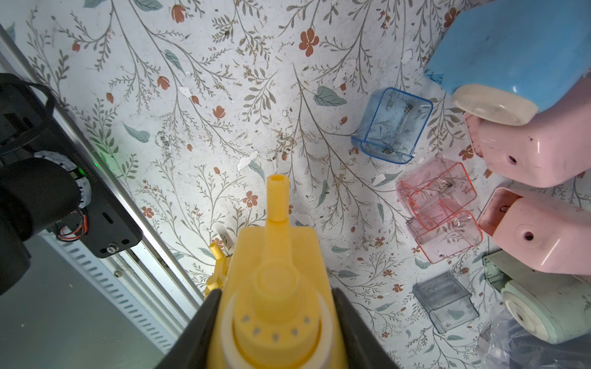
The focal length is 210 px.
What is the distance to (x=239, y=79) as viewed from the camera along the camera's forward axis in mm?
199

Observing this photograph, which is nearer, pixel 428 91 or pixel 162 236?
pixel 428 91

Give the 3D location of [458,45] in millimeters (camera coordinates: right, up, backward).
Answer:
(140, 101, -162)

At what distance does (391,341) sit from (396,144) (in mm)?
332

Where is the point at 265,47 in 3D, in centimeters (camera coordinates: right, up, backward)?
(-1.5, 11.6, -18.9)

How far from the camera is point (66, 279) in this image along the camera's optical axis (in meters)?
0.292

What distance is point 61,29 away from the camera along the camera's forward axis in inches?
7.19

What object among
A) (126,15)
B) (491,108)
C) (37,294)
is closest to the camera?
(491,108)

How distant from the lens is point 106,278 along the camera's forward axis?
0.962ft

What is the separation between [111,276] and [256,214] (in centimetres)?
22.7

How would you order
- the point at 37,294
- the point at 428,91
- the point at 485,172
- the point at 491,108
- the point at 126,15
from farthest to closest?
1. the point at 37,294
2. the point at 485,172
3. the point at 428,91
4. the point at 126,15
5. the point at 491,108

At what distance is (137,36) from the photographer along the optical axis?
0.607 ft

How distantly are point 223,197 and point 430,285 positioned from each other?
312 mm

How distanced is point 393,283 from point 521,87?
0.262 metres

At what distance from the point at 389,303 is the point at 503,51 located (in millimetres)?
319

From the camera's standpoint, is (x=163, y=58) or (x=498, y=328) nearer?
(x=163, y=58)

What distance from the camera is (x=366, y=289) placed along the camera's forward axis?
0.309m

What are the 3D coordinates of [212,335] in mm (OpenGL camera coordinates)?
(-24, -50, -72)

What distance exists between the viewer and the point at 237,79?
19.9cm

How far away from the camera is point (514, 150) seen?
16.2 cm

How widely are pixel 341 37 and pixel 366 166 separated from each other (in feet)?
0.405

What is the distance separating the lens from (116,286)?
0.299m

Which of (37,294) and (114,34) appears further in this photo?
(37,294)
